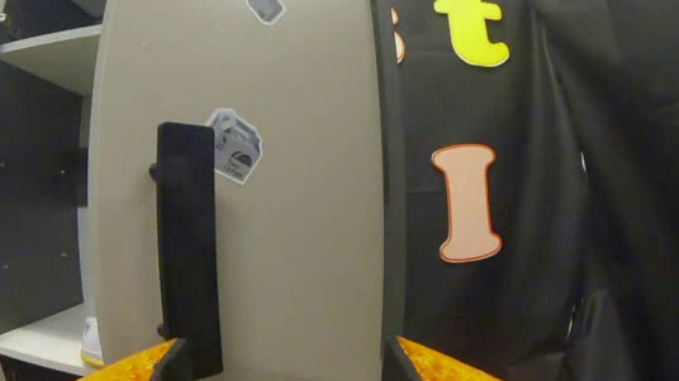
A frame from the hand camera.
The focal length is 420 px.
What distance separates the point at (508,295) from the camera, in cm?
Roughly 92.7 centimeters
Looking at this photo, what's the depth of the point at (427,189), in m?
Roughly 0.936 meters
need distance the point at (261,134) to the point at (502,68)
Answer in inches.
Roughly 34.6 inches
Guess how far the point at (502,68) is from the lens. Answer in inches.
Roughly 38.5 inches
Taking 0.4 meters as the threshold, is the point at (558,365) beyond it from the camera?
Yes
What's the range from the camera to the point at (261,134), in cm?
Roughly 32.5 centimeters
